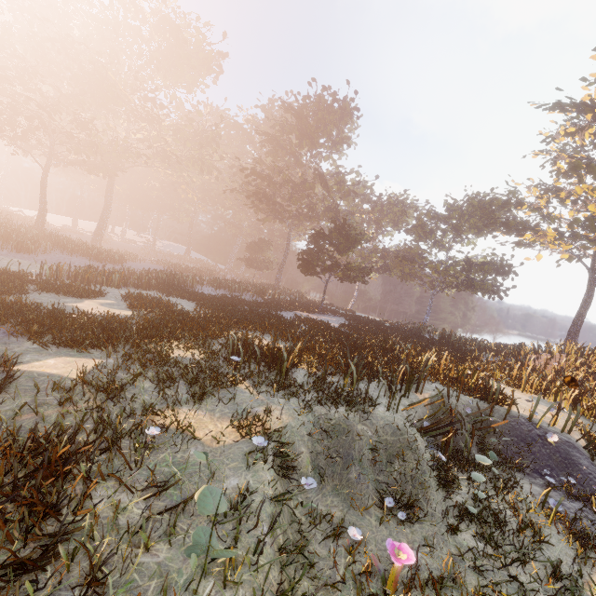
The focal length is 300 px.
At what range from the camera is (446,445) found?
8.27m

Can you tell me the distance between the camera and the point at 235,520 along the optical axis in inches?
141

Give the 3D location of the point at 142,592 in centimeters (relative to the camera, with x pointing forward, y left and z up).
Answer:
(264, 138, -262)

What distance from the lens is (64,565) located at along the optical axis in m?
2.66

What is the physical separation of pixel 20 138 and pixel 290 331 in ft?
126

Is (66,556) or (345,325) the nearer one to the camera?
(66,556)

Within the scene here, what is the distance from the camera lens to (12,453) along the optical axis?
12.7 feet

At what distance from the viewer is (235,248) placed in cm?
6375

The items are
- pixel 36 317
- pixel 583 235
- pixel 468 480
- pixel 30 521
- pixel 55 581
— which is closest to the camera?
pixel 55 581

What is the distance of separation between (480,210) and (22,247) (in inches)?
1823

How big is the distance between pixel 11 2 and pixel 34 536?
5014 cm

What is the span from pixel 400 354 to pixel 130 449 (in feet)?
47.0

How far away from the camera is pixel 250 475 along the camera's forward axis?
436 cm

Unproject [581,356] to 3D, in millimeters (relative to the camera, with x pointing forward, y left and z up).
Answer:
(20062, -19091, -3918)

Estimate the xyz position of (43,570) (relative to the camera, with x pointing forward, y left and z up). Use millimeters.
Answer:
(2607, 2229, -2383)

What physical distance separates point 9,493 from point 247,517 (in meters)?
2.53

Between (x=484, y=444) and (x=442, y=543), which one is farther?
(x=484, y=444)

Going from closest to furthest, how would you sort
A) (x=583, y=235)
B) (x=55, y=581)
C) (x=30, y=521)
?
1. (x=55, y=581)
2. (x=30, y=521)
3. (x=583, y=235)

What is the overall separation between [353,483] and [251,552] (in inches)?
135

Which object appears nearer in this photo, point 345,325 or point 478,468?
point 478,468

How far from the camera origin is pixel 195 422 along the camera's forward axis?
5484mm

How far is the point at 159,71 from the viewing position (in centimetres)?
4088

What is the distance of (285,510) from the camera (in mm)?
4578
